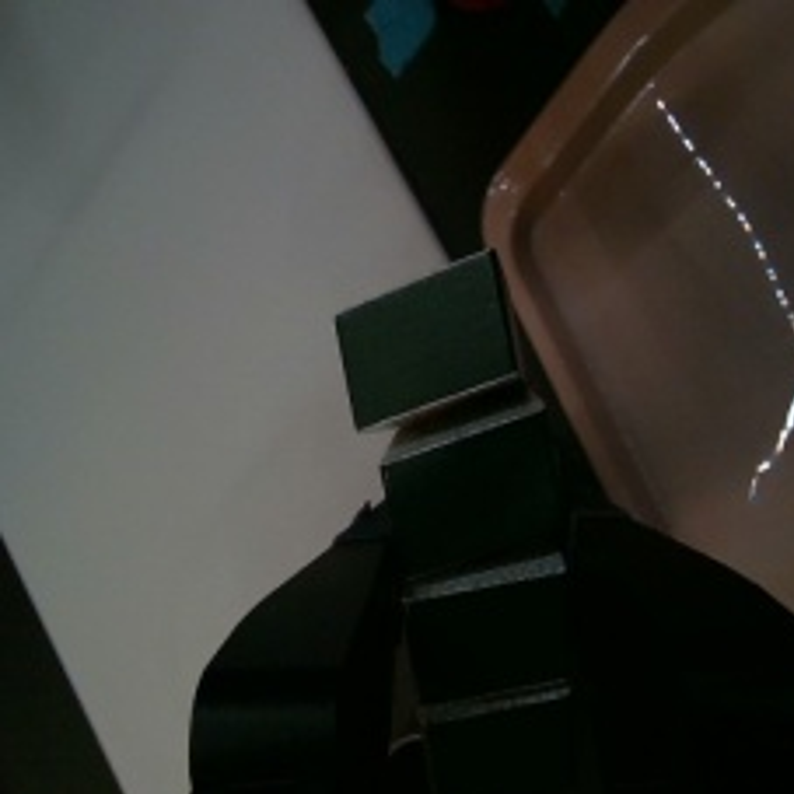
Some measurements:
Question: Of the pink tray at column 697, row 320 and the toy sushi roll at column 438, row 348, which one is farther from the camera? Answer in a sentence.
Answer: In terms of distance to the camera, between the toy sushi roll at column 438, row 348 and the pink tray at column 697, row 320 the larger belongs to the pink tray.

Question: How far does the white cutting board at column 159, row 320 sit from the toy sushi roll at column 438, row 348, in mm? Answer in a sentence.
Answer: From the toy sushi roll at column 438, row 348 to the white cutting board at column 159, row 320 it is 216 mm.

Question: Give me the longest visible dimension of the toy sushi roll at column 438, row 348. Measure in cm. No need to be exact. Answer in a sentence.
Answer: From one end to the other, the toy sushi roll at column 438, row 348 is roughly 4 cm.

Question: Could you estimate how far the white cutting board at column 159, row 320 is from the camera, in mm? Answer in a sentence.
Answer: The camera is separated from the white cutting board at column 159, row 320 by 271 mm.

